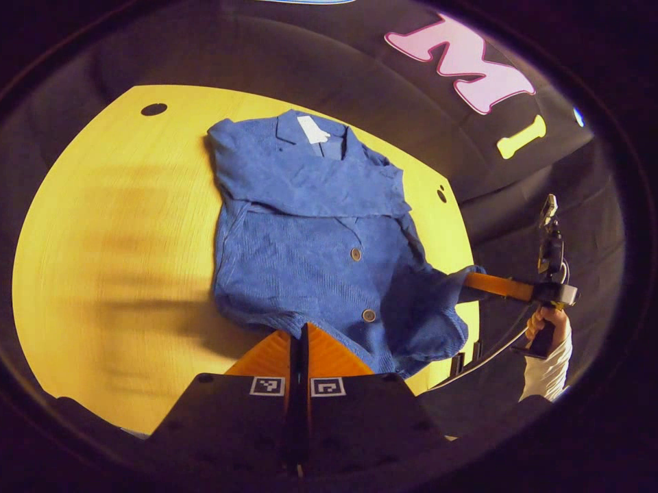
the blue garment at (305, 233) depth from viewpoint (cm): 31.1
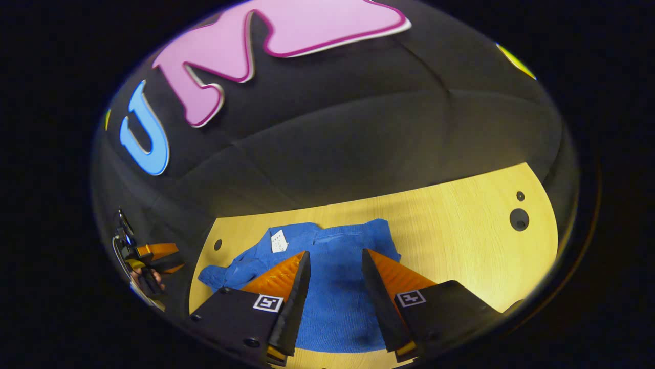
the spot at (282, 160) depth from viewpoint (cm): 26.8
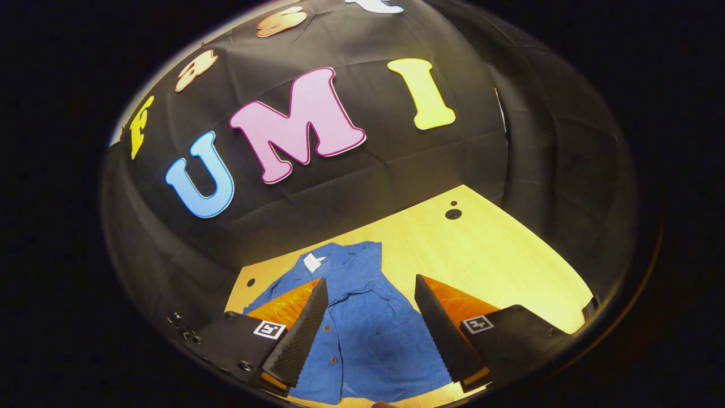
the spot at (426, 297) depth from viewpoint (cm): 11.3
